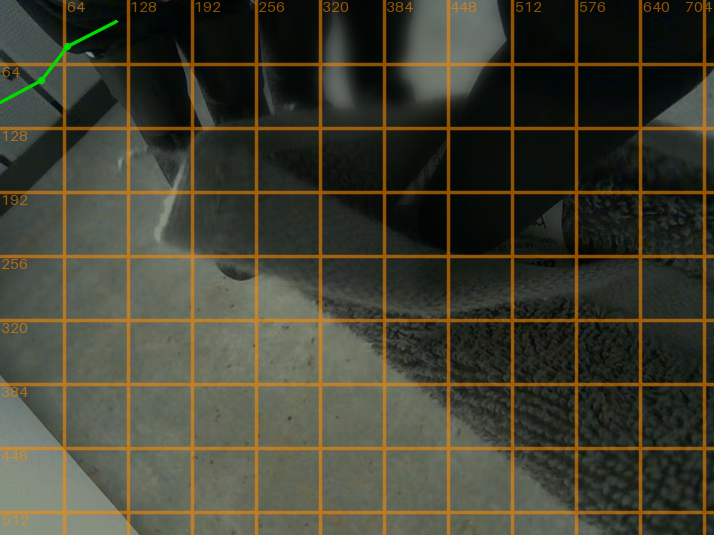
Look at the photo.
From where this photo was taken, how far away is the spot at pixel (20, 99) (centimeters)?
110.9
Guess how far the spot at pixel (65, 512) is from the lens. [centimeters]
66.7
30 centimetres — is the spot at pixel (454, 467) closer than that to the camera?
no
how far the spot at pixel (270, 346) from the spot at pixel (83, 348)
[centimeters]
43.6
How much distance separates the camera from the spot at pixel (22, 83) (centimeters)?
110.0
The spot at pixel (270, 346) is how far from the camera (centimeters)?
83.2
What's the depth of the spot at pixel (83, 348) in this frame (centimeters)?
93.2
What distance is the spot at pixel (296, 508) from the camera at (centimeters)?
69.5
